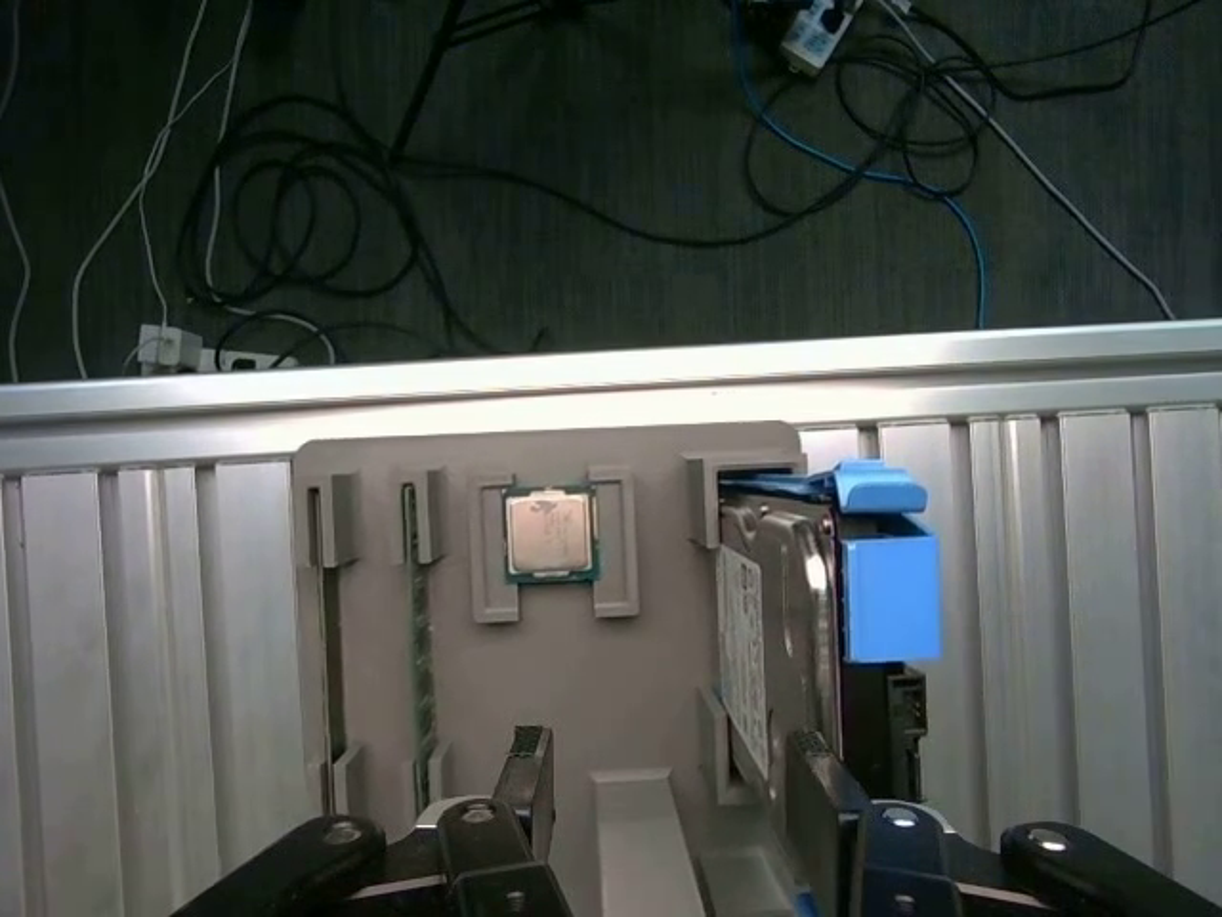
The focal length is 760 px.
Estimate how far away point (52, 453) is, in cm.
31.1
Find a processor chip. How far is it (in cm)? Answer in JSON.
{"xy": [548, 520], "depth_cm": 29.6}
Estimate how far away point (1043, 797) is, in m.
0.321
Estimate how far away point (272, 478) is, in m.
0.313
